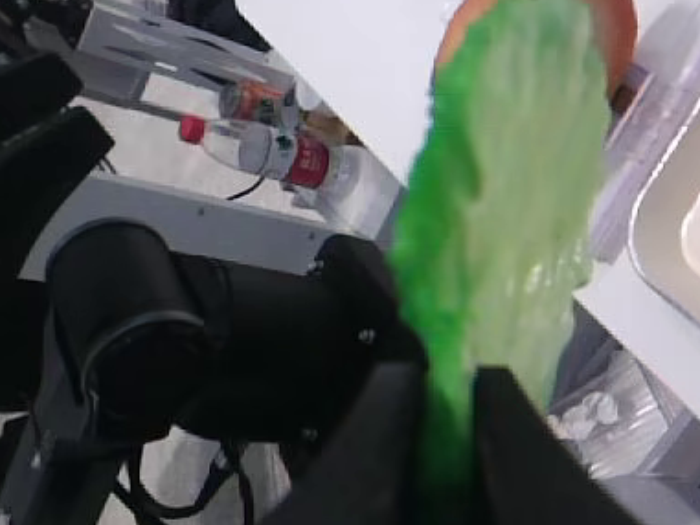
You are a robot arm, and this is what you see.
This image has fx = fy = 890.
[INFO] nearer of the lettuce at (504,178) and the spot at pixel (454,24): the lettuce at (504,178)
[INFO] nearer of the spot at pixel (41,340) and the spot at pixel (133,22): the spot at pixel (41,340)
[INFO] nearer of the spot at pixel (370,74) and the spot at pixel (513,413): the spot at pixel (513,413)
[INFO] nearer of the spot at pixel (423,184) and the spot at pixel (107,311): the spot at pixel (423,184)
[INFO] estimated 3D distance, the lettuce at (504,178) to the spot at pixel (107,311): 13.9 in
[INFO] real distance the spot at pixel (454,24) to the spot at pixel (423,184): 10.6 in
